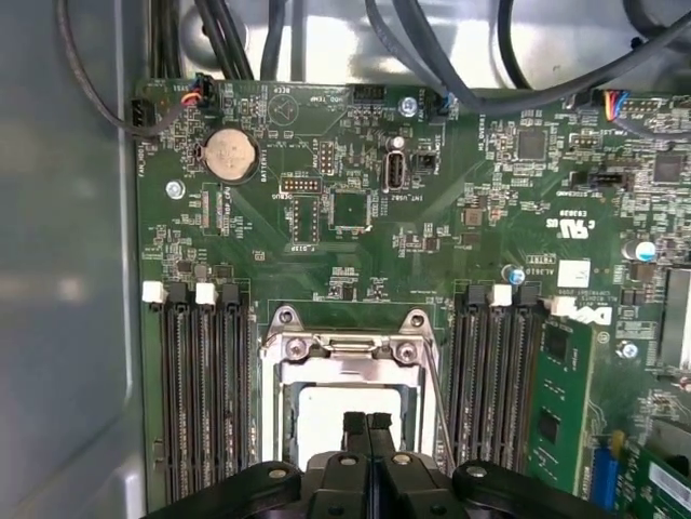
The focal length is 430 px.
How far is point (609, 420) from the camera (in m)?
0.190
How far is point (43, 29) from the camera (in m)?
0.124
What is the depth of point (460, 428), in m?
0.187
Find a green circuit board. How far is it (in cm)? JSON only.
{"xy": [541, 194], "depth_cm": 17.8}
